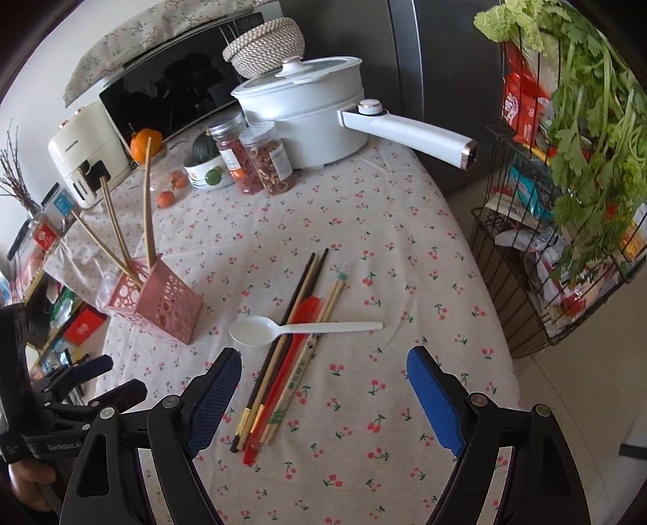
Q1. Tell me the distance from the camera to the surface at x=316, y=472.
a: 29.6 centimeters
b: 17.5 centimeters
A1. b

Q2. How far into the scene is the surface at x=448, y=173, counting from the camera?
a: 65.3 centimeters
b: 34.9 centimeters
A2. a

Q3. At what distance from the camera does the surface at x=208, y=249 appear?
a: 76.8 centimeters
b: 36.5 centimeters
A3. b

